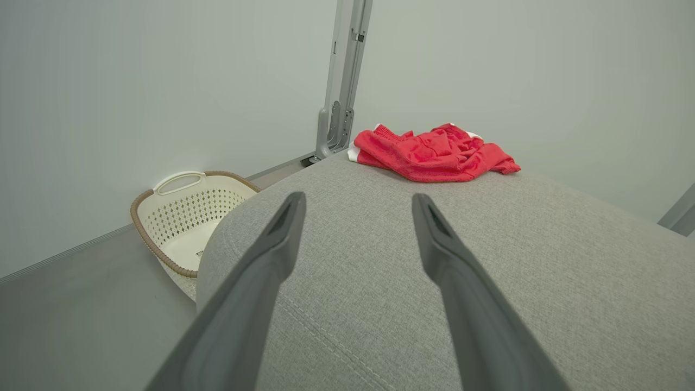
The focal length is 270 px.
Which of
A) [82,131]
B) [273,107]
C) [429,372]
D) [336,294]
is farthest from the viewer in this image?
[273,107]

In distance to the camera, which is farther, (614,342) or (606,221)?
(606,221)

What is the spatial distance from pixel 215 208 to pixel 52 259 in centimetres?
34.0

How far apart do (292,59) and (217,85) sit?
0.237 meters

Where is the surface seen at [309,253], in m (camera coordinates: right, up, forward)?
(-0.038, -0.067, 0.263)

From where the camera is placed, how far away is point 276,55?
696mm

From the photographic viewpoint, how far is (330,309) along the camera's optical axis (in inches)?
8.91

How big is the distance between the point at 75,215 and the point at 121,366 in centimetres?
31.0

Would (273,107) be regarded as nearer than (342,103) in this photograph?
Yes

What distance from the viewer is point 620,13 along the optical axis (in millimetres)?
535

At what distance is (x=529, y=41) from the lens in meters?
0.653

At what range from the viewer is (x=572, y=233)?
0.321 meters

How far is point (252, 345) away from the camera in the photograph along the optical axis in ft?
0.207

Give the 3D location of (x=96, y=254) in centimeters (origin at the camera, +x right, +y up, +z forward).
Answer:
(-56.3, -15.4, 56.9)

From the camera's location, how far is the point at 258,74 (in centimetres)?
68.3

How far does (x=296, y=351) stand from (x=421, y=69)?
0.849 metres

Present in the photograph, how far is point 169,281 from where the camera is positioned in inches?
21.58

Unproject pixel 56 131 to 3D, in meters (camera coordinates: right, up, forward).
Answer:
(-0.500, 0.096, 0.427)

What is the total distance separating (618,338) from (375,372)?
0.213m

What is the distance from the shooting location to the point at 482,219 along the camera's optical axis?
1.053ft

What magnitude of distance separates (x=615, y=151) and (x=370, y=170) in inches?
26.37

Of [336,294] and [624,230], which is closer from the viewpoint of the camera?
[336,294]

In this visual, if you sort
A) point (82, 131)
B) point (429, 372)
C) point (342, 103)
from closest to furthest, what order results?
point (429, 372) → point (82, 131) → point (342, 103)
